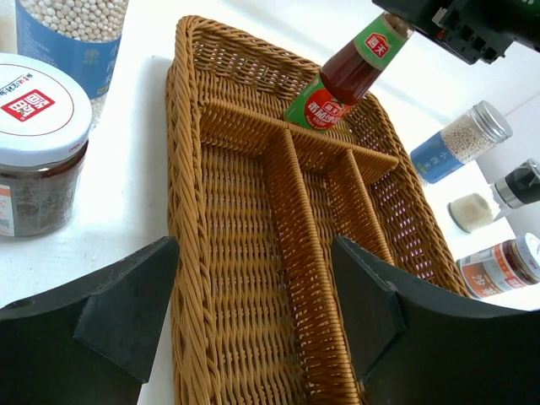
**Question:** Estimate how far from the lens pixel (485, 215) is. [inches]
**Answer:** 20.1 inches

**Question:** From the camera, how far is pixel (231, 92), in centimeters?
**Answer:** 38.1 centimeters

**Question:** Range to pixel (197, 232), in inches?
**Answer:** 8.1 inches

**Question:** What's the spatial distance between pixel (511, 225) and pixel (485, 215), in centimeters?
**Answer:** 28.9 centimeters

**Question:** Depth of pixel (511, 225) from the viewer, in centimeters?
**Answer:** 71.9 centimeters

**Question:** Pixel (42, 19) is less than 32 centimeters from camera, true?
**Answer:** Yes

